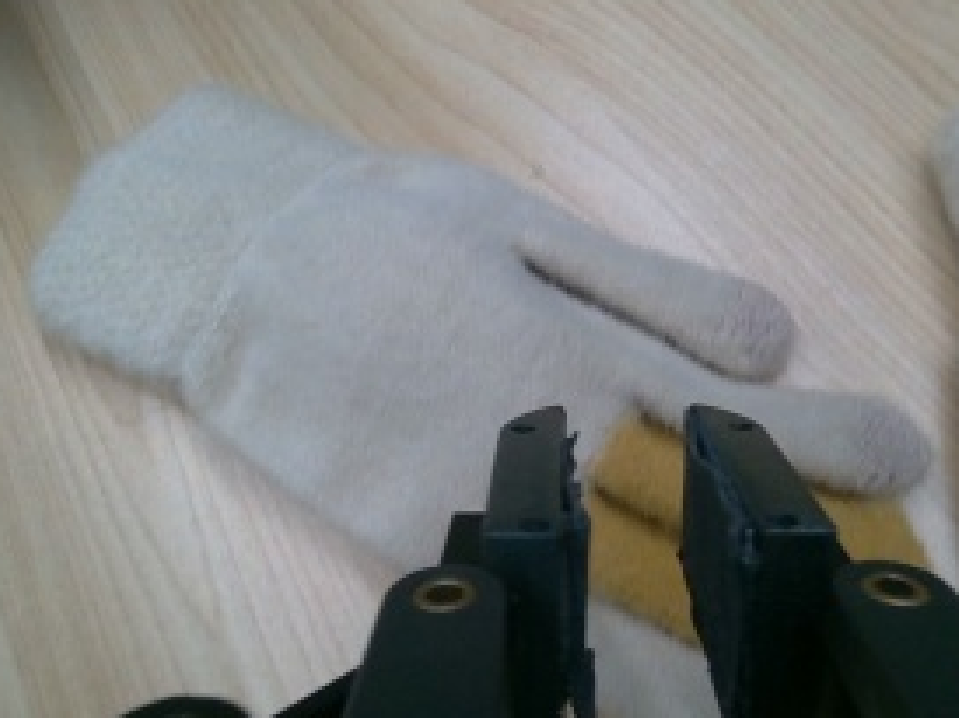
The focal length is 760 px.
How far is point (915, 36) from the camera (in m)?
0.205
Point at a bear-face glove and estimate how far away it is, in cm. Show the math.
Location: (365, 302)
Endpoints: (394, 565), (548, 205)
Size in pixels = √((548 - 394)² + (565 - 205)²) = 392 px
Actual size ≈ 8.9 cm
Depth = focal length · actual size / size in pixels = 760 · 8.9 / 392 = 17.3 cm
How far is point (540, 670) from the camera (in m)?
0.075
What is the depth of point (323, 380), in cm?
16.2
